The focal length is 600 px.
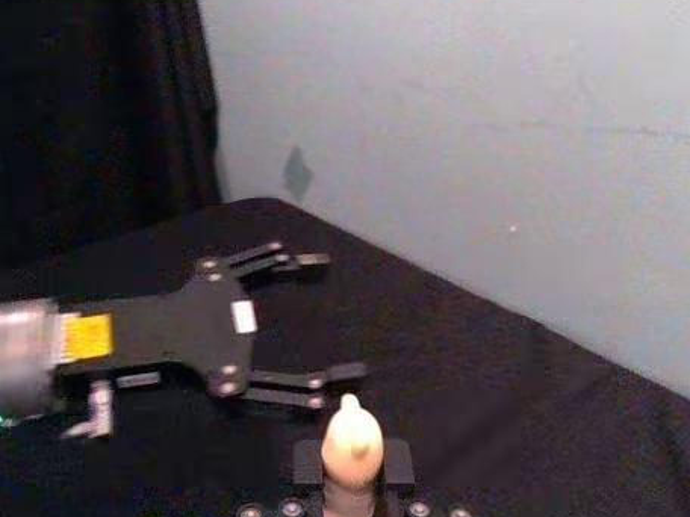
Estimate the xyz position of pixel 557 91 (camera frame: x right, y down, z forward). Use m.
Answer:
(0.154, -0.121, 0.438)

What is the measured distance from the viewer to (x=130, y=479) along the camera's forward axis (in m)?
0.377

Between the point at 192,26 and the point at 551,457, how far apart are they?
0.719 metres

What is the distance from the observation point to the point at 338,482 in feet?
0.481

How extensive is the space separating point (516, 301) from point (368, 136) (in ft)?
0.752

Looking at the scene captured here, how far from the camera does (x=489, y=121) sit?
0.497 meters

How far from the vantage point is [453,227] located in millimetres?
570

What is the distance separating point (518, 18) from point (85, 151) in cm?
62.4

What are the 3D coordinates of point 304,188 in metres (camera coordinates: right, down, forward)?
(-0.051, -0.089, 0.759)

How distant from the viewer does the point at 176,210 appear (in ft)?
2.970

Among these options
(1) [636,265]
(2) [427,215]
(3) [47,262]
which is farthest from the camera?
(3) [47,262]

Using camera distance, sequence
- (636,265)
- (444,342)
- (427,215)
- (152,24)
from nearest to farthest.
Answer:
(636,265), (444,342), (427,215), (152,24)

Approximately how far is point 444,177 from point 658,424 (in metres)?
0.271

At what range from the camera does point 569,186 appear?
45.6cm

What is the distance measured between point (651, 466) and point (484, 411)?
10.6cm

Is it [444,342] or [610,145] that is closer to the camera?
[610,145]

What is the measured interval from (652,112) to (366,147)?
0.992 ft

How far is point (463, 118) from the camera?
1.693 ft

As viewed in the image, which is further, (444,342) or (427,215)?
(427,215)

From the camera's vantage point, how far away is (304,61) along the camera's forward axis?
670mm

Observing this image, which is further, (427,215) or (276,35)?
(276,35)

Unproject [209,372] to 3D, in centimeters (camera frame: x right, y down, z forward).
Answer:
(-6.4, 5.4, 27.9)

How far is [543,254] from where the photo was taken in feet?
1.625
